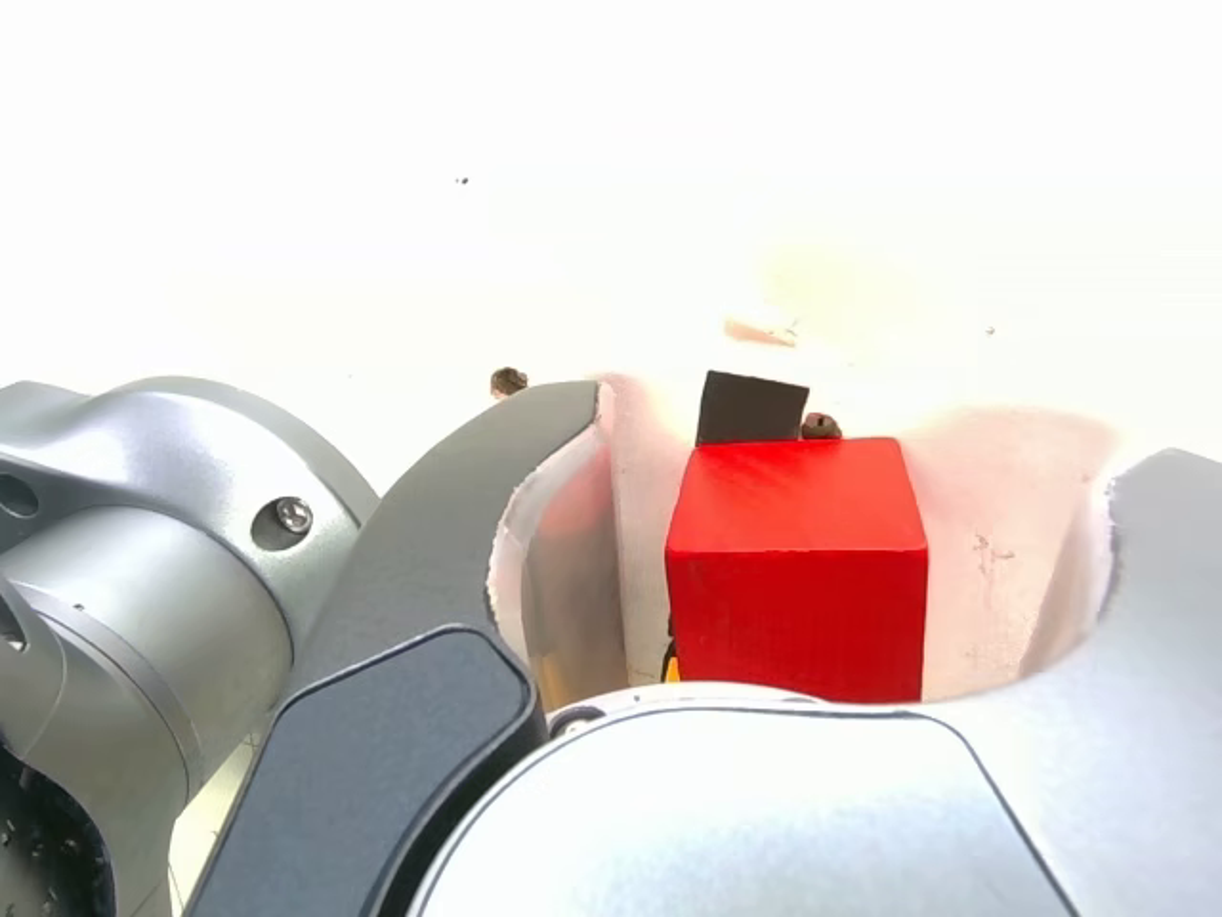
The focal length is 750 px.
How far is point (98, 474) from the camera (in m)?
0.163
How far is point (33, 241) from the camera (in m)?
0.170
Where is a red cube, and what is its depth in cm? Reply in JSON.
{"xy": [799, 570], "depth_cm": 11.5}
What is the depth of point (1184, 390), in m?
0.129
